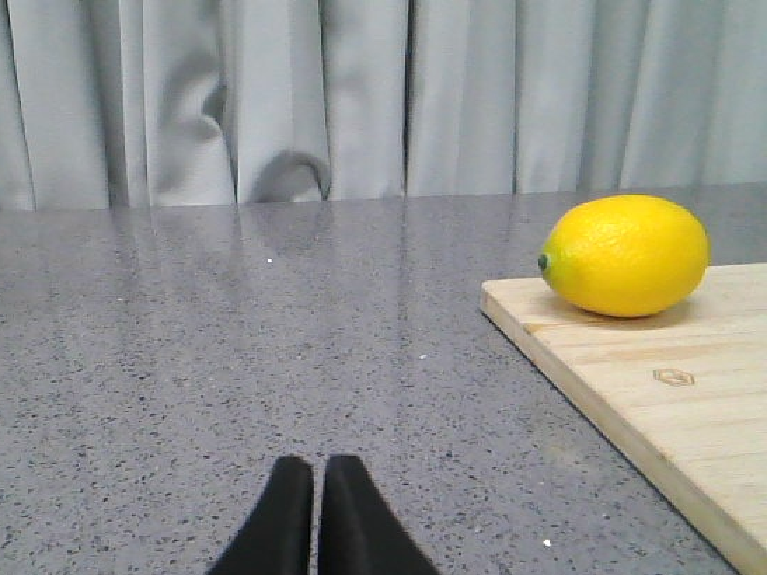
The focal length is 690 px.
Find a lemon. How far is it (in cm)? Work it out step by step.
Location: (624, 255)
Opposite edges: (540, 255), (708, 255)
Apparent span = 708 − 540 = 168 px
Actual span ≈ 8.1 cm
Depth = focal length × actual span ÷ apparent span = 690 × 8.1 ÷ 168 = 33.3 cm
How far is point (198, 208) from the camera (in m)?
0.700
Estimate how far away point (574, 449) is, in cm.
28.6
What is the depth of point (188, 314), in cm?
43.0
